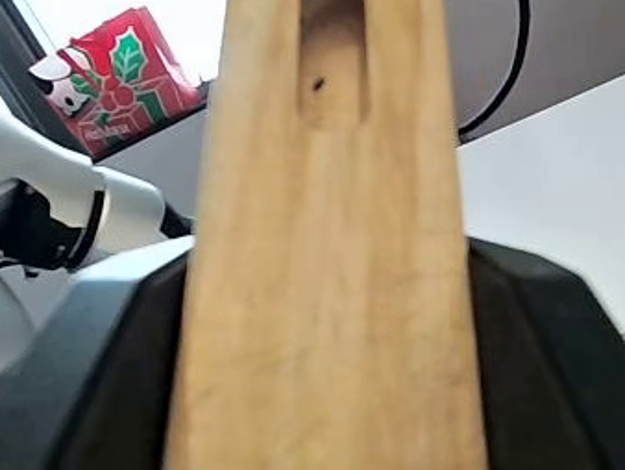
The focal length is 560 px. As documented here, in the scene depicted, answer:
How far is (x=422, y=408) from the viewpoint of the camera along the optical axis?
0.072 metres

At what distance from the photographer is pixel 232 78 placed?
0.091 meters

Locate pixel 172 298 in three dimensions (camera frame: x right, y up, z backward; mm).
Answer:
(-19, -9, -76)

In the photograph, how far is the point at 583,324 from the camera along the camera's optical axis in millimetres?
64

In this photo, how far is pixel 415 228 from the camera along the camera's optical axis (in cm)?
8.2

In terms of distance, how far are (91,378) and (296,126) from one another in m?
0.048

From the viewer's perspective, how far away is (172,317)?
2.97 inches

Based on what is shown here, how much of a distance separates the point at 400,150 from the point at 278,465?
1.91 inches

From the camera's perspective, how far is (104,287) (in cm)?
7.1

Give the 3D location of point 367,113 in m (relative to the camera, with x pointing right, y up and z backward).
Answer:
(0.009, 0.019, -0.090)

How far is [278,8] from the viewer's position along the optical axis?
3.78 inches

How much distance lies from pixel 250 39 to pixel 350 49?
1.7 centimetres

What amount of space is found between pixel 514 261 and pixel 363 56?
0.044 meters

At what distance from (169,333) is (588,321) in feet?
0.169

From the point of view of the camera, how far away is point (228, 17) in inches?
3.78

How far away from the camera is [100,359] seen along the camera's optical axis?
0.199ft

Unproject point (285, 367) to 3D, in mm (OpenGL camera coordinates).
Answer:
(-3, -17, -73)
